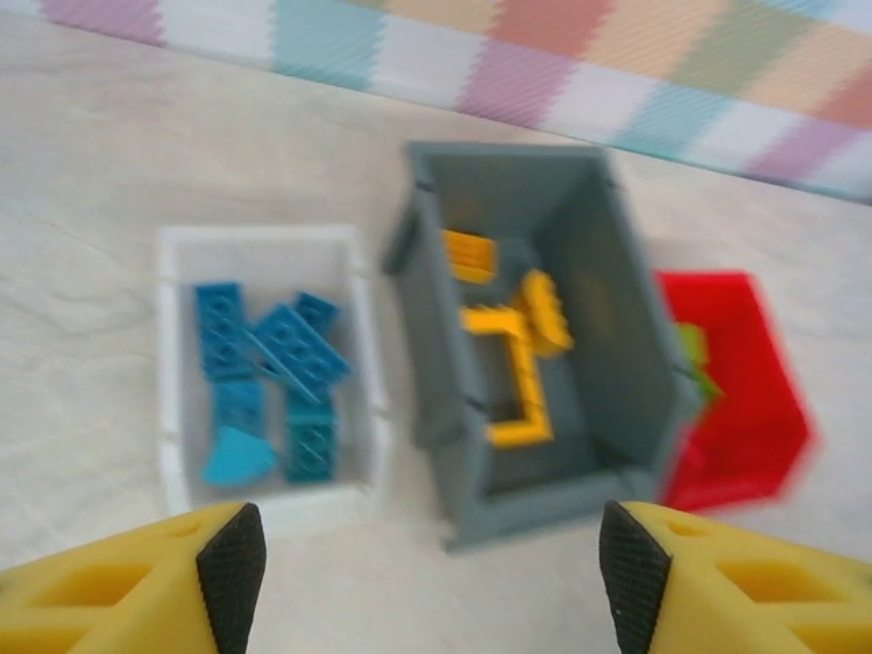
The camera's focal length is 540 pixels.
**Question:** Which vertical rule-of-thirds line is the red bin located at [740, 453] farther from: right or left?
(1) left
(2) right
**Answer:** 1

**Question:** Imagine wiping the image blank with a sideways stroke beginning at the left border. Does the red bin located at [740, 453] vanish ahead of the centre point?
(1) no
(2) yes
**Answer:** 1

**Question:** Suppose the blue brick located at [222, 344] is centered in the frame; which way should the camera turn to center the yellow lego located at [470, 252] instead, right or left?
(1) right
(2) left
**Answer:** 1

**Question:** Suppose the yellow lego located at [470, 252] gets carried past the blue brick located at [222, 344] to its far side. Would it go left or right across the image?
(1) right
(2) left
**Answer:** 2

